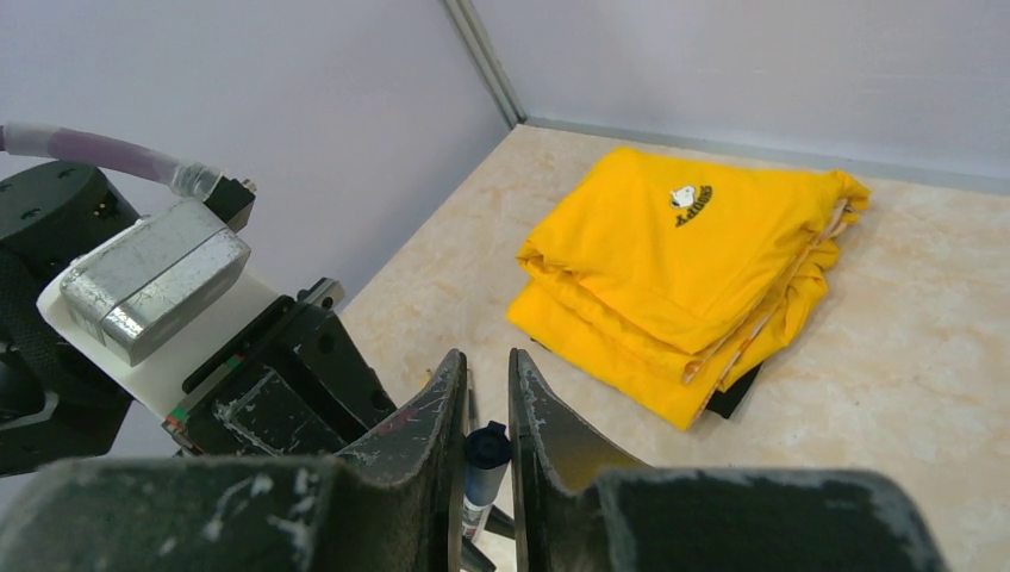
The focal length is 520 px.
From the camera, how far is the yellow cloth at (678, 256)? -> 514 millimeters
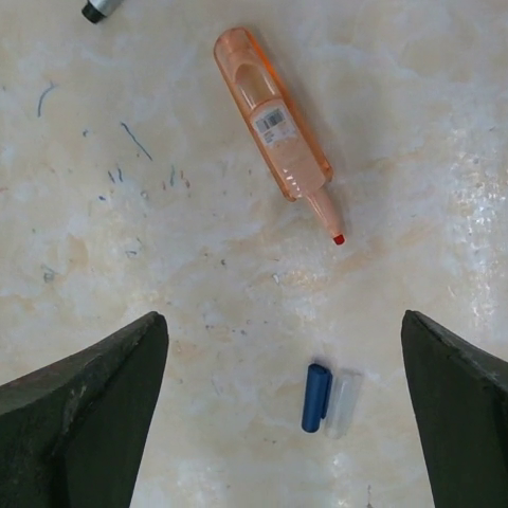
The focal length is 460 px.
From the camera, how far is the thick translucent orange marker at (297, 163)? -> 219 millimeters
